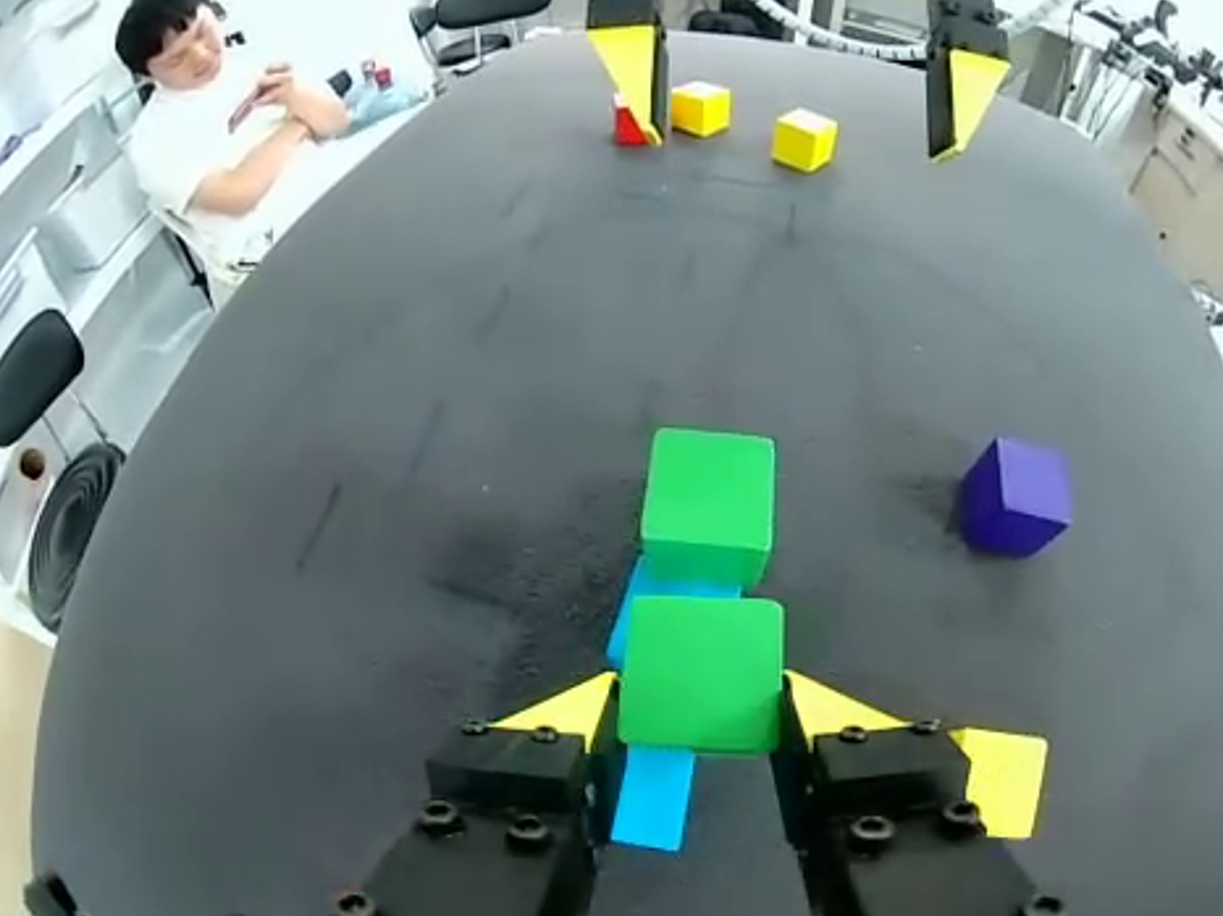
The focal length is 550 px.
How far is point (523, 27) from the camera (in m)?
2.059
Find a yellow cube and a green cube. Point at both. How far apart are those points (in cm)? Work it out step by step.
Yellow cube: at (804, 143), depth ≈ 30.1 cm
Green cube: at (704, 657), depth ≈ 10.4 cm
Offset across the image ≈ 25.3 cm
Depth offset = 30.1 - 10.4 = 19.7 cm
Total distance = √(offset across the image² + depth offset²) = √(25.3² + 19.7²) = 32.1 cm
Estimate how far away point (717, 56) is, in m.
0.447
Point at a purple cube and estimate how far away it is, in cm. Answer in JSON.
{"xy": [1014, 499], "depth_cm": 16.6}
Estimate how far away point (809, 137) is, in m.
0.296
